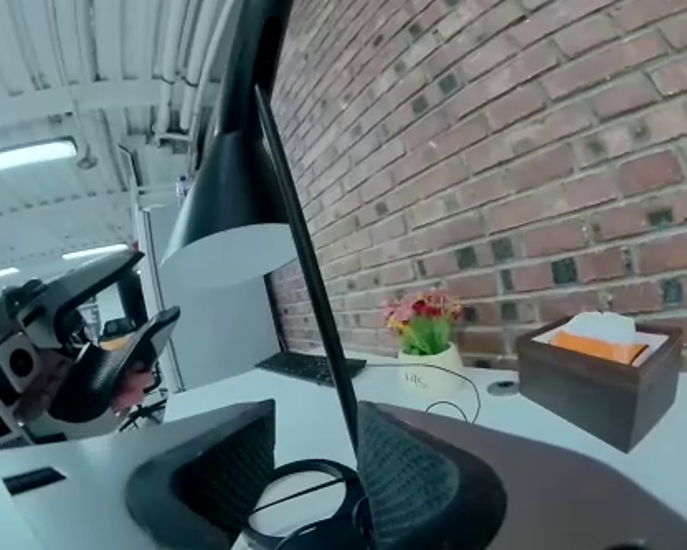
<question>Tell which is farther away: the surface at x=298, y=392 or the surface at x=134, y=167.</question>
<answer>The surface at x=134, y=167</answer>
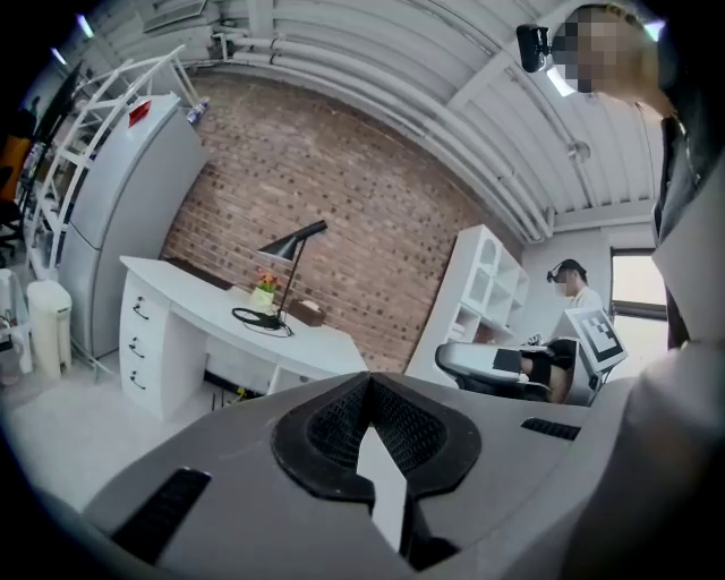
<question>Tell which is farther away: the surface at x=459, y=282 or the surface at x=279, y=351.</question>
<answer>The surface at x=459, y=282</answer>
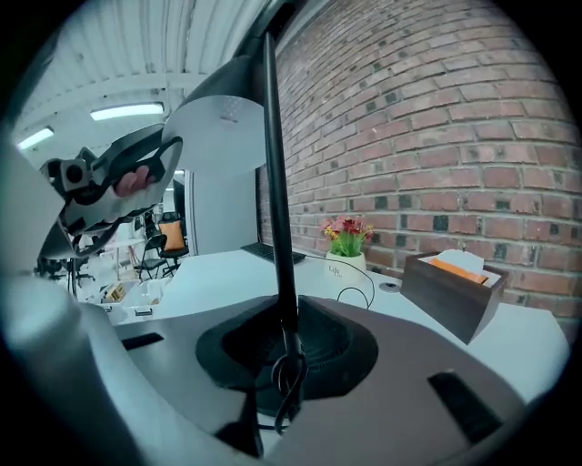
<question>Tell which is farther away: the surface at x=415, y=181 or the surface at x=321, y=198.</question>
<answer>The surface at x=321, y=198</answer>
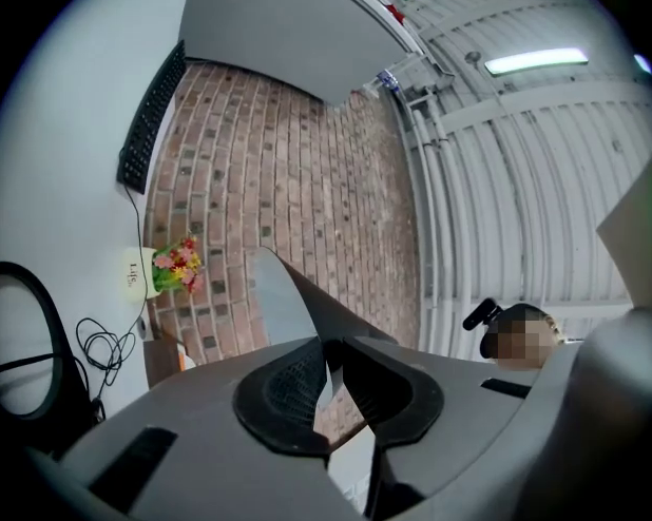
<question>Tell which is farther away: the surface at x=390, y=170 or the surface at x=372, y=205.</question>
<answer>The surface at x=390, y=170</answer>
